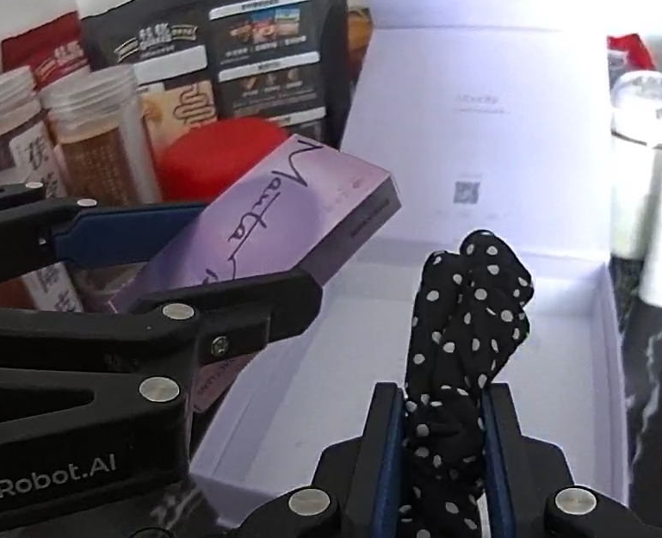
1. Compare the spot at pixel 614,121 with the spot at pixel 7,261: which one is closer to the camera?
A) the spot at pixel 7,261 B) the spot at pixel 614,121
A) the spot at pixel 7,261
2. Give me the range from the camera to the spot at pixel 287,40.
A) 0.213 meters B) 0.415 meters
B) 0.415 meters
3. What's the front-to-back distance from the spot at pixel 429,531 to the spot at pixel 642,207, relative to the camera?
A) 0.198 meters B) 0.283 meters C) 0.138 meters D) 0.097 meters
B) 0.283 meters
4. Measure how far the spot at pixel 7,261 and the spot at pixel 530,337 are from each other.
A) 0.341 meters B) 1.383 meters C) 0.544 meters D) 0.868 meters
A) 0.341 meters
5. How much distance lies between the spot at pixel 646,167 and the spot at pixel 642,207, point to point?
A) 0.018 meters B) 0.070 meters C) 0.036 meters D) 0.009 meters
C) 0.036 meters
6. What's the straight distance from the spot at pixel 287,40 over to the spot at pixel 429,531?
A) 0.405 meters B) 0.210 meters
A) 0.405 meters
